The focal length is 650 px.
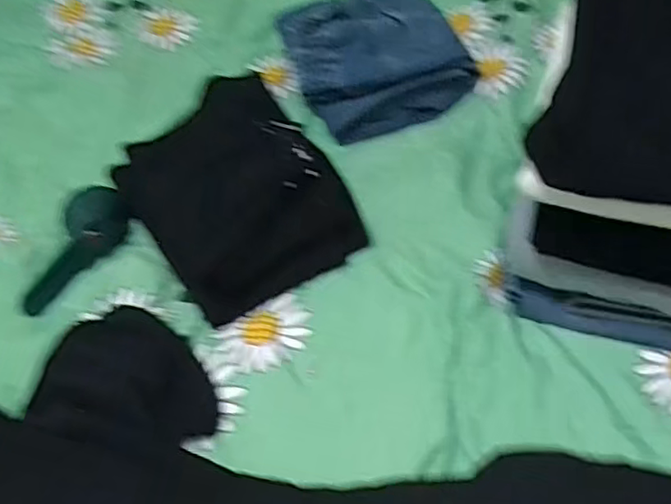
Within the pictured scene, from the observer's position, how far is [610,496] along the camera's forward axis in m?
0.407

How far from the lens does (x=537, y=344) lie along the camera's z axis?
2.074 ft

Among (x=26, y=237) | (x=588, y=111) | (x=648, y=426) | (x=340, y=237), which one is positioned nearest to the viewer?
(x=588, y=111)

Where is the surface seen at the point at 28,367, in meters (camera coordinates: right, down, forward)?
(-0.302, 0.114, 0.692)

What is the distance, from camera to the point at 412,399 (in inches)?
24.44

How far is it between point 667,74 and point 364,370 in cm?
38.4

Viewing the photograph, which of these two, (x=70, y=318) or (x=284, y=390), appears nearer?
(x=284, y=390)

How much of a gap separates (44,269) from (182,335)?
0.616ft

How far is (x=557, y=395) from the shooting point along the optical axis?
605 mm

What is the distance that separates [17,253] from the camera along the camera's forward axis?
2.553 feet

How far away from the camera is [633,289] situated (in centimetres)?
57.1

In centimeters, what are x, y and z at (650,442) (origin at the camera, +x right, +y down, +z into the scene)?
(28.7, 17.4, 56.2)

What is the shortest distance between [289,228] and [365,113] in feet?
0.665

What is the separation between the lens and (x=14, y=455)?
0.629 meters

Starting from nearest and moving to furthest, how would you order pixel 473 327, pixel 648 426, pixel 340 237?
1. pixel 648 426
2. pixel 473 327
3. pixel 340 237

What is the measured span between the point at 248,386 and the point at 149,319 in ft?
0.455

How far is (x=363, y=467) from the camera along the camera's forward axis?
59.7 cm

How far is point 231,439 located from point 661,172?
446mm

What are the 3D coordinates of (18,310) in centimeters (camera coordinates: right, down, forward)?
(-33.7, 6.2, 74.8)

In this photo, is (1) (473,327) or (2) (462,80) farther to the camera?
(2) (462,80)

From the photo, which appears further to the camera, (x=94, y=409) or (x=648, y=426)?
(x=94, y=409)

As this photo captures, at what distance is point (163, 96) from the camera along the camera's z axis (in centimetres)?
89.1

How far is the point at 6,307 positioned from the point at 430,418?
474 mm
